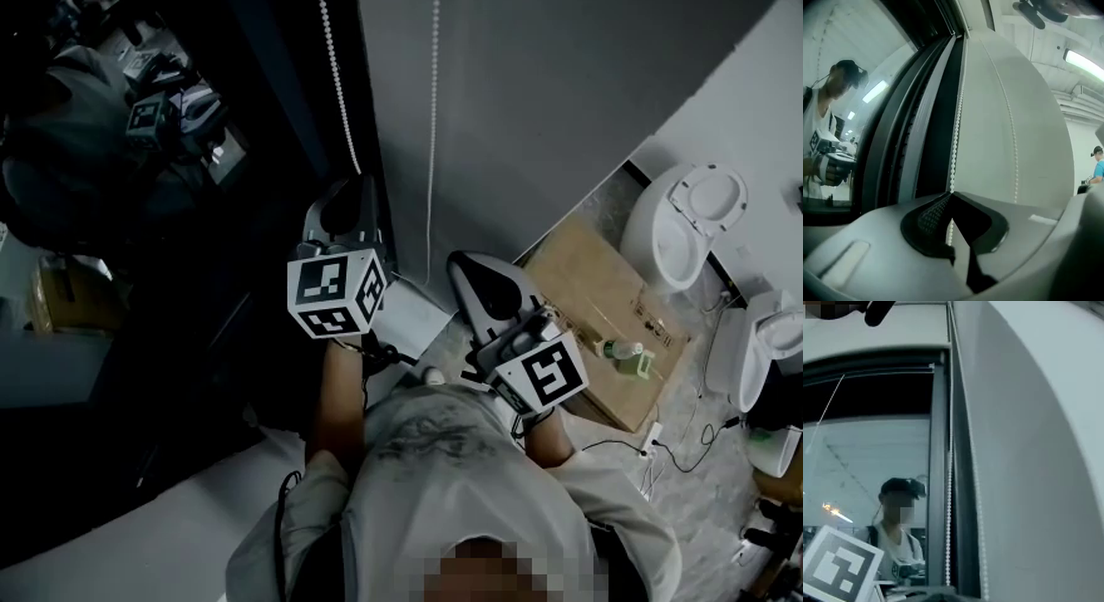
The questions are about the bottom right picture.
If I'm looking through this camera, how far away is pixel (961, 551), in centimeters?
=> Pixel (961, 551) sits about 25 centimeters away.
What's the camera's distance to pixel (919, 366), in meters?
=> It's 0.58 meters away.
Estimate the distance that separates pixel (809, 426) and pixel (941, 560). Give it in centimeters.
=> The distance is about 77 centimeters.
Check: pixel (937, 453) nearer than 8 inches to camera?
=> No.
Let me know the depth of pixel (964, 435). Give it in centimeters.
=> I'd say 37 centimeters.
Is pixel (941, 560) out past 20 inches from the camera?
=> No.
